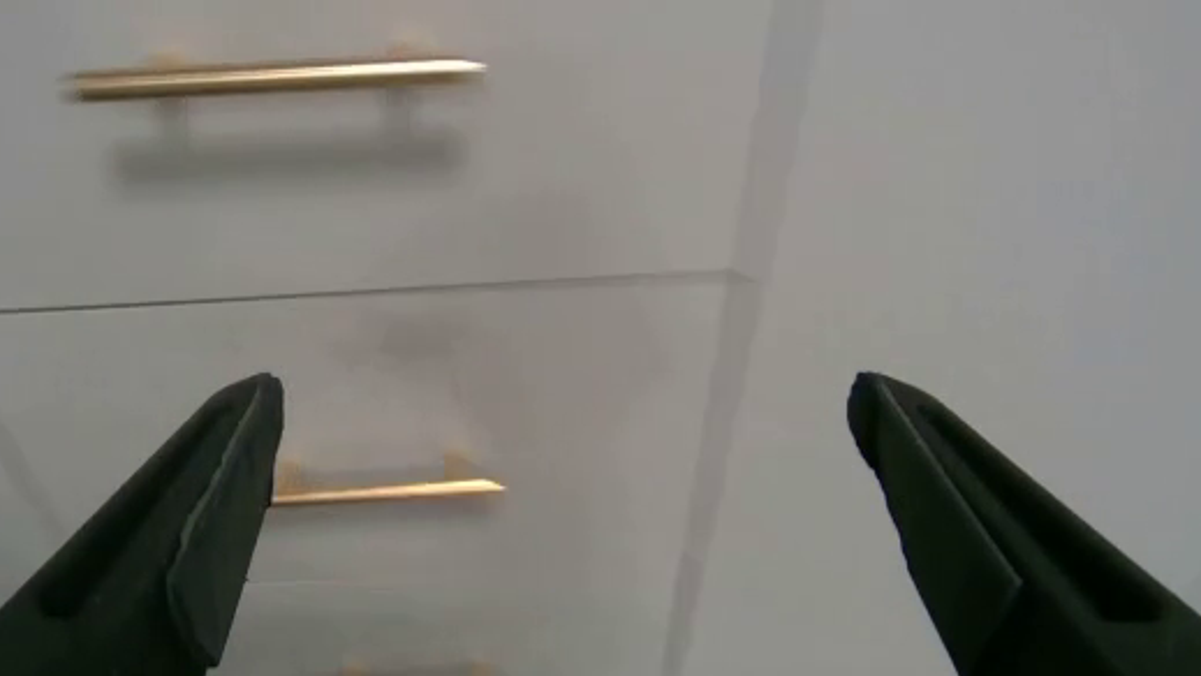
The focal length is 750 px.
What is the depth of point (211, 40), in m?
0.28
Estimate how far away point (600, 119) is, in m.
0.32
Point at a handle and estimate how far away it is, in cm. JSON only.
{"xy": [387, 72], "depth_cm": 27.7}
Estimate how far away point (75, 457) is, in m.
0.42
